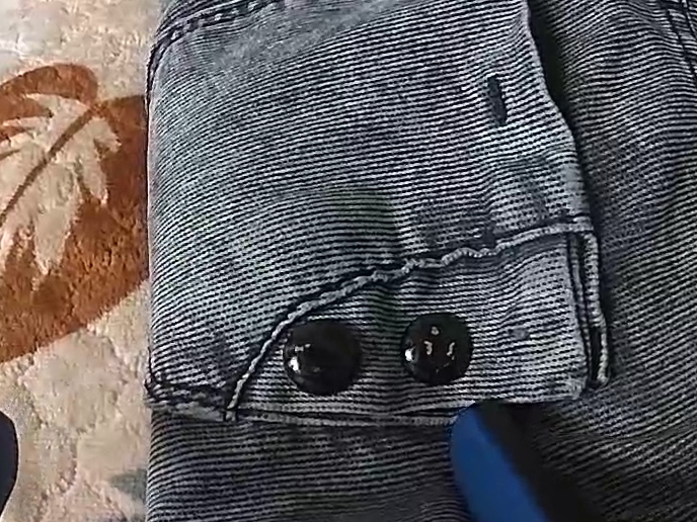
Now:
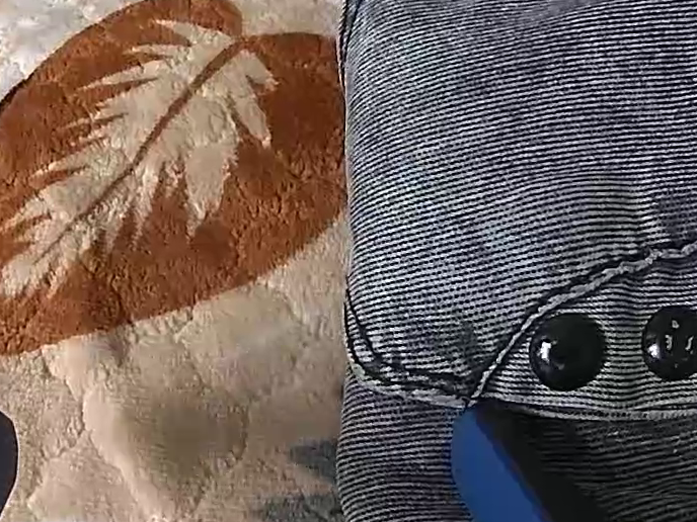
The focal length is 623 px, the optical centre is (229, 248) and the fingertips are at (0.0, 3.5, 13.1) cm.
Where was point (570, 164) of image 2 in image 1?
[321, 182]
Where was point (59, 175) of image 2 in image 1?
out of view
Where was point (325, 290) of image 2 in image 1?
[143, 333]
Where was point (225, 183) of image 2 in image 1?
[65, 242]
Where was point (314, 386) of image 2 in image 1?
[131, 420]
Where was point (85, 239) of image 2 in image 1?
out of view
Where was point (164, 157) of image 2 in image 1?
[19, 222]
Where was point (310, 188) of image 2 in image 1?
[138, 241]
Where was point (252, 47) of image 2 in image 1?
[103, 112]
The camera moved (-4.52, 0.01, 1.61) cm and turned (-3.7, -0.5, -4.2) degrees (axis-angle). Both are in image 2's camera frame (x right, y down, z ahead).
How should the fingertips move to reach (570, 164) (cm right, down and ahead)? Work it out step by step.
In image 1: (321, 182)
Lens distortion: too large to triangulate
Estimated depth ≈ 10.6 cm
Right of the camera ≈ 6.5 cm
Down from the camera ≈ -1.6 cm
From the fingertips = (right, down, depth) − fingertips = (6.5, -1.6, 10.6) − (0.0, 3.5, 13.1) = (6.5, -5.1, -2.5) cm
Between the fingers? no
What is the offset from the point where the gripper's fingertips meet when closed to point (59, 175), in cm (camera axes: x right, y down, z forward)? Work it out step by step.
In image 1: out of view, so can't triangulate
Estimated depth ≈ 17.2 cm
Right of the camera ≈ -4.9 cm
Down from the camera ≈ -2.1 cm
From the fingertips = (right, down, depth) − fingertips = (-4.9, -2.1, 17.2) − (0.0, 3.5, 13.1) = (-4.9, -5.6, 4.1) cm
Between the fingers? no
